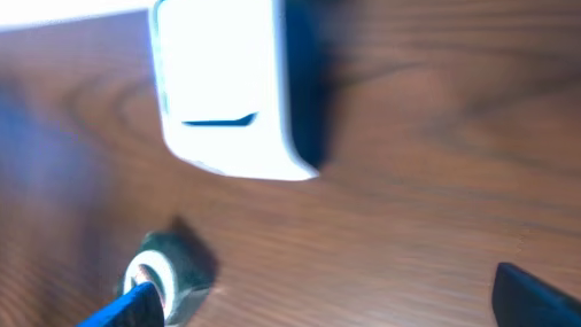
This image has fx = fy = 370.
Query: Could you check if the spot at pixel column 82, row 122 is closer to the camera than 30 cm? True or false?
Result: False.
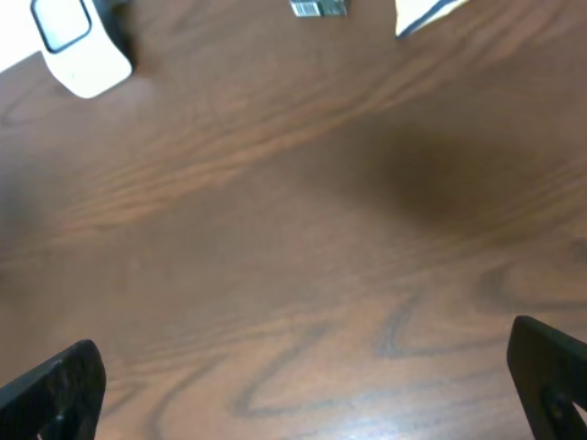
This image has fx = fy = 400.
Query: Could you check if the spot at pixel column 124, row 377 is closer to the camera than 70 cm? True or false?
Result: True.
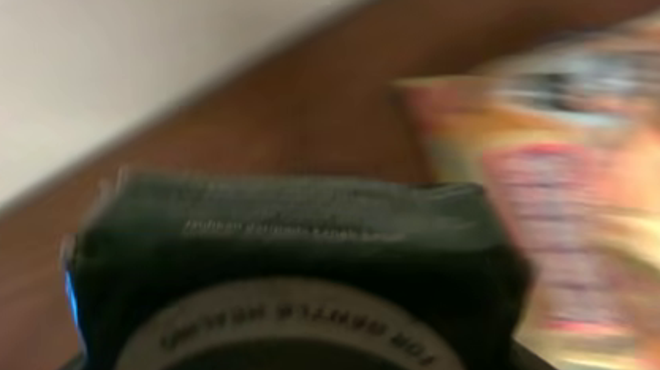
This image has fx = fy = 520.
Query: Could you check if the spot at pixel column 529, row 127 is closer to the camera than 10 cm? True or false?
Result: False.
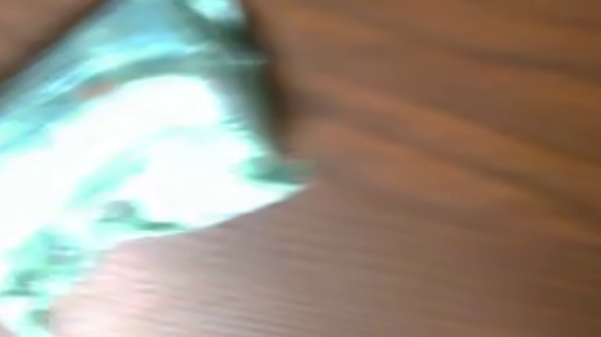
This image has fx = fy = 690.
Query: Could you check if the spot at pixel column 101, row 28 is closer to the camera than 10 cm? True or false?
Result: False.
